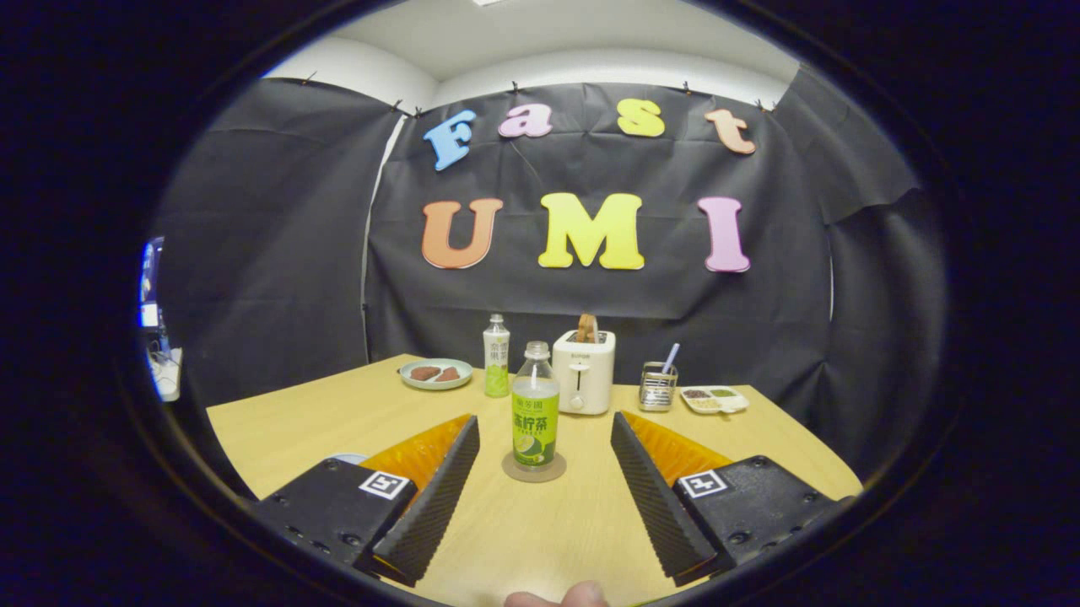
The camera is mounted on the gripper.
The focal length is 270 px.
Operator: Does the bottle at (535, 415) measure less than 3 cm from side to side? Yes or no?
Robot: no
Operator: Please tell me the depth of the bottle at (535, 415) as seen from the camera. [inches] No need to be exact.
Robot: Around 12 in.
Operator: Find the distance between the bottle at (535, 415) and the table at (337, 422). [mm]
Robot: Somewhere around 370 mm.
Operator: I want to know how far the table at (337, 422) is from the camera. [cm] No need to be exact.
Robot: 33 cm from the camera.
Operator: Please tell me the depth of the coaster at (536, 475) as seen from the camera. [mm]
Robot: I'd estimate 294 mm.
